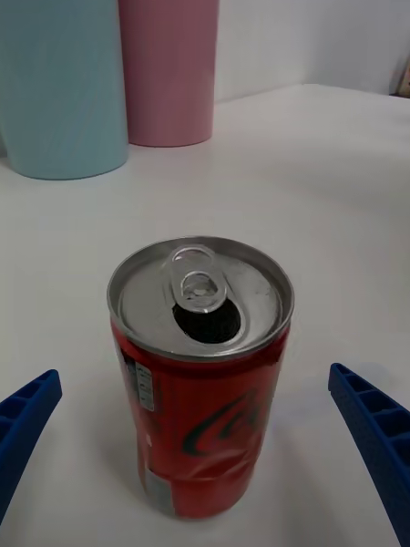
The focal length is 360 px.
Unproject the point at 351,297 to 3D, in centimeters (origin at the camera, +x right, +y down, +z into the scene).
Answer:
(10.5, 1.7, 25.8)

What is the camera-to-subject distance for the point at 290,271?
0.922 ft

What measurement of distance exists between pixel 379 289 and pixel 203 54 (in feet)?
1.26

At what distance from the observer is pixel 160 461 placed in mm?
115

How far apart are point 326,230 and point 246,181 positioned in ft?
0.42

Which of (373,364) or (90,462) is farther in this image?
(373,364)

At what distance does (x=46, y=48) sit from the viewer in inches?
13.25

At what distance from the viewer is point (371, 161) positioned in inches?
19.28

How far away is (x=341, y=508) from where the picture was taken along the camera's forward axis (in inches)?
5.81

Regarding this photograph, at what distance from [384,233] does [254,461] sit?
267 mm

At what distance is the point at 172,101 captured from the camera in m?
0.48

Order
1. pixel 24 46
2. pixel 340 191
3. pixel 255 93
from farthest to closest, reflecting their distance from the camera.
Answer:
pixel 255 93 > pixel 340 191 > pixel 24 46

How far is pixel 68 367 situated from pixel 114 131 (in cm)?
31.4

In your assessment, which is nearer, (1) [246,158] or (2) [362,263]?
(2) [362,263]

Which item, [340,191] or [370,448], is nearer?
[370,448]

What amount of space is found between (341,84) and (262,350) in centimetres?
123.2

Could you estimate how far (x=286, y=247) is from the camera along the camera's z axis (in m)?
0.31

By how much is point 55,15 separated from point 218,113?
15.42 inches

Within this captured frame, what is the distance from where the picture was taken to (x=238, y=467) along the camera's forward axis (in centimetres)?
12.4

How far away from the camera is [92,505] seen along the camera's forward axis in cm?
14.5

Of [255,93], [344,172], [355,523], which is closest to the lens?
[355,523]

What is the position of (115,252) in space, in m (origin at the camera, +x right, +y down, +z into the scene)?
(-0.075, -0.018, 0.297)

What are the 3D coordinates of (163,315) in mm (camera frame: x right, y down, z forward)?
(-11, 11, 95)
